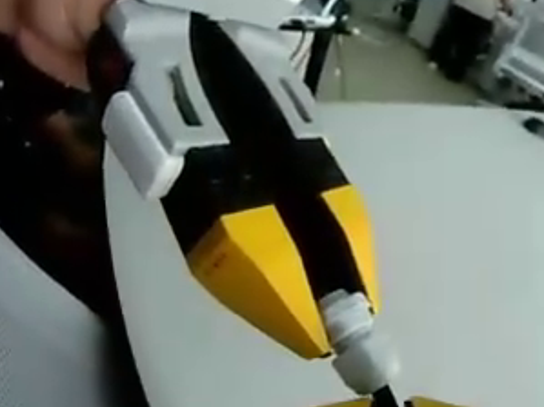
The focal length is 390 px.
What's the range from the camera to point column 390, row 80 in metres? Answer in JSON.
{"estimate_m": 2.812}

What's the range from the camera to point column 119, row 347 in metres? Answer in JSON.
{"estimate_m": 0.310}

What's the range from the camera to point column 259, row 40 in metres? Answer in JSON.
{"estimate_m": 0.163}

